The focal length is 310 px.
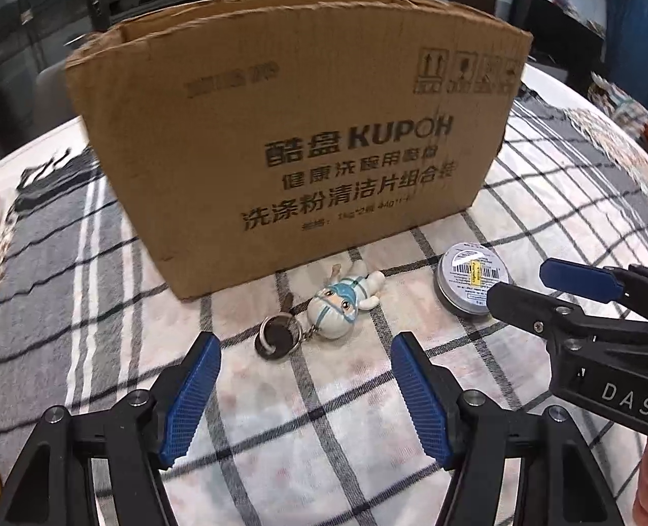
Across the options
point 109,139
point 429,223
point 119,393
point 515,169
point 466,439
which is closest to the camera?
point 466,439

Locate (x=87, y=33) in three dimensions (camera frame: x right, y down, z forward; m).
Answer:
(-0.973, -0.967, 0.740)

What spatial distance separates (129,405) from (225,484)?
0.091 meters

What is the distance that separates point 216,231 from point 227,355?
7.1 centimetres

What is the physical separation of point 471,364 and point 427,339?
0.032m

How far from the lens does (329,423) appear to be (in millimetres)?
146

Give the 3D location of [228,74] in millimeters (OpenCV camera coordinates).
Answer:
(-32, -64, 89)

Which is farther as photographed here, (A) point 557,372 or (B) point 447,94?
(B) point 447,94

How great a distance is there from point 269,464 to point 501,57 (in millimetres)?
245

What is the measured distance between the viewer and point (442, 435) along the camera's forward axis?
6.8cm

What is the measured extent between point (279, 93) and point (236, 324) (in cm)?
12.9

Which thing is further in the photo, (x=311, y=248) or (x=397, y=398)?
(x=311, y=248)

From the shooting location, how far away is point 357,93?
11.5 cm

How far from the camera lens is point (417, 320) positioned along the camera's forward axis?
182 mm

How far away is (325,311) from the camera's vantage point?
0.157m

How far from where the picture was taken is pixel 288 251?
0.596 feet

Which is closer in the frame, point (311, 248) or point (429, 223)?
point (311, 248)

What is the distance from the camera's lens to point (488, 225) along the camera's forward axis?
230 mm

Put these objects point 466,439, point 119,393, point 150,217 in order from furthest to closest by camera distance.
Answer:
point 119,393 > point 150,217 > point 466,439

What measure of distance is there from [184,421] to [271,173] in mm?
104

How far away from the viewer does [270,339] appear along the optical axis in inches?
6.59

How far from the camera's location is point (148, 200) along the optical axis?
11.3 cm

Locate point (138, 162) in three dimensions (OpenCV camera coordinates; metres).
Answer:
(-0.070, -0.038, 0.099)
